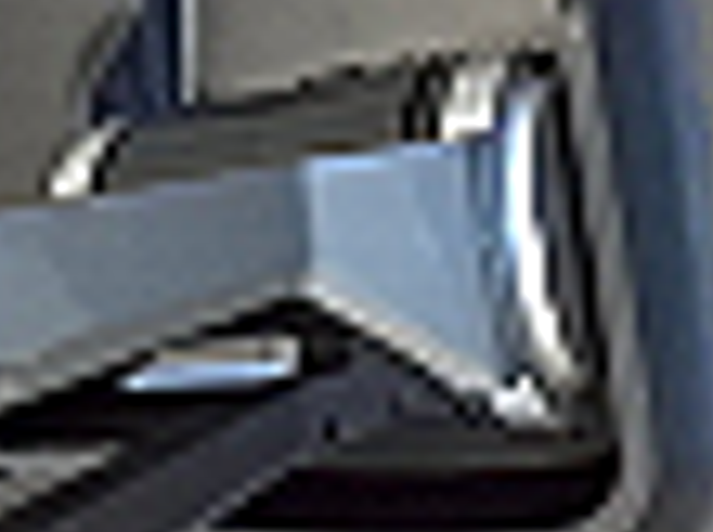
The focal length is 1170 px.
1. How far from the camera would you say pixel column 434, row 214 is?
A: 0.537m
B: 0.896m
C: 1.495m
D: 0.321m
D
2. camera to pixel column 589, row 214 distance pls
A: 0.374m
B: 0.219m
A
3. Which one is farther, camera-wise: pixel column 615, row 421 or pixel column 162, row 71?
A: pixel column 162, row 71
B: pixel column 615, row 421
A
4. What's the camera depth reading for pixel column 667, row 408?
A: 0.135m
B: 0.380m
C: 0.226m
B
